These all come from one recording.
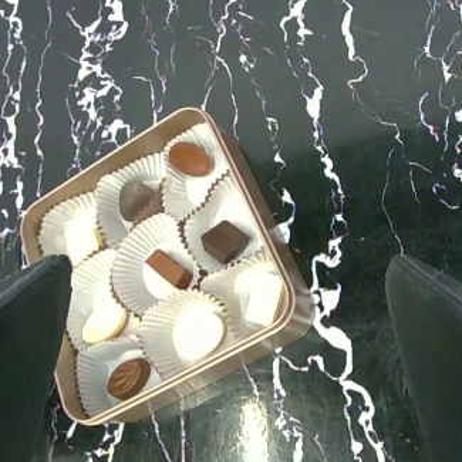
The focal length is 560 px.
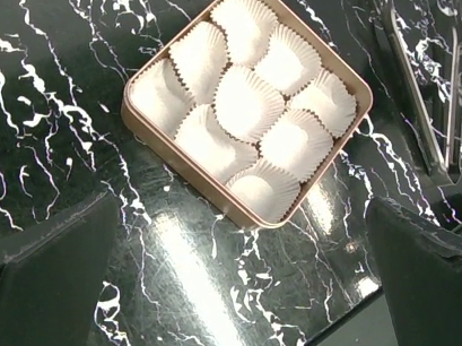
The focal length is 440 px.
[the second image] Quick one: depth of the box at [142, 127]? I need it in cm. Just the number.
38.3

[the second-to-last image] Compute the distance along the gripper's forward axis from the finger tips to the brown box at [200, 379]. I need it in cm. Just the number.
6.9

